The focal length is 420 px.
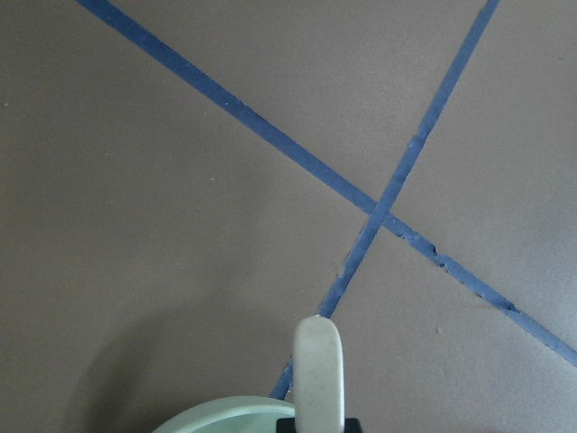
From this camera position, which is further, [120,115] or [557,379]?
[557,379]

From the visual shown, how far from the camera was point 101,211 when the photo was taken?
0.692ft

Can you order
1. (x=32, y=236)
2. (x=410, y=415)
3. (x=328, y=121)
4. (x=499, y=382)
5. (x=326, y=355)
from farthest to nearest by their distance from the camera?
(x=499, y=382) → (x=410, y=415) → (x=328, y=121) → (x=32, y=236) → (x=326, y=355)

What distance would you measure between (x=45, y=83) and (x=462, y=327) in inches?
11.31

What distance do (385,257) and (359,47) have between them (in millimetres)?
132

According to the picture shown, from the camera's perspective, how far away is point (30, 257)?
20.0 cm

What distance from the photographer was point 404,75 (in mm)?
270

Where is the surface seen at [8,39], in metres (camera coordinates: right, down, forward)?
(-0.133, -0.085, 0.197)

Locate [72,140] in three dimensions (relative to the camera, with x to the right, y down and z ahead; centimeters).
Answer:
(-10.6, -3.9, 20.6)

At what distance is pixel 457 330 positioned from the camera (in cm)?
28.6

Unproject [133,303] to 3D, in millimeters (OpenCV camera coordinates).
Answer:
(-80, 44, 216)

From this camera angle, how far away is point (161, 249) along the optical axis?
0.220 m

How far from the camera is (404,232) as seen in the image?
27.1cm

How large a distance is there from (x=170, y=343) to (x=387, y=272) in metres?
0.136

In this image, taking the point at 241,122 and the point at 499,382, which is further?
the point at 499,382

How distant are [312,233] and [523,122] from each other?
184 mm

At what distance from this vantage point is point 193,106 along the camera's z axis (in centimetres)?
22.6

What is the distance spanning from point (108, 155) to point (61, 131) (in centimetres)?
2.4

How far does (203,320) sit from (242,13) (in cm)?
17.1

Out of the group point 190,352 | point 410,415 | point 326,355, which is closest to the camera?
point 326,355

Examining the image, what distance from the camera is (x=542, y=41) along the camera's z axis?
1.019 feet

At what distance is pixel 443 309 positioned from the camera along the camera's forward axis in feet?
0.923

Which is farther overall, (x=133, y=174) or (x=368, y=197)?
(x=368, y=197)
